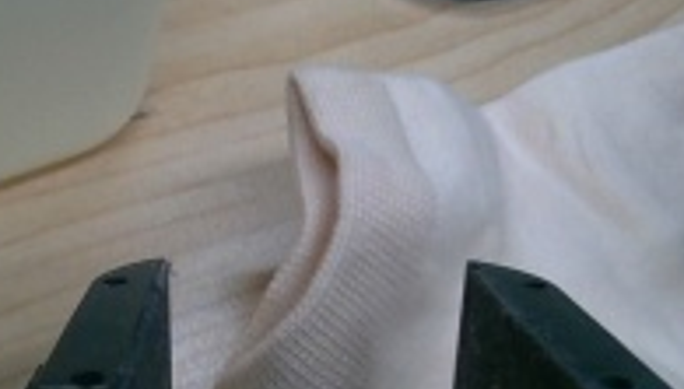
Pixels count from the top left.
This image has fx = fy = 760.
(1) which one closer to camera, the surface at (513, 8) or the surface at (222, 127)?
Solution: surface at (222, 127)
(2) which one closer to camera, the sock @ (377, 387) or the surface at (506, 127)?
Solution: sock @ (377, 387)
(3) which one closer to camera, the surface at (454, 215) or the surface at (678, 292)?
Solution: surface at (454, 215)
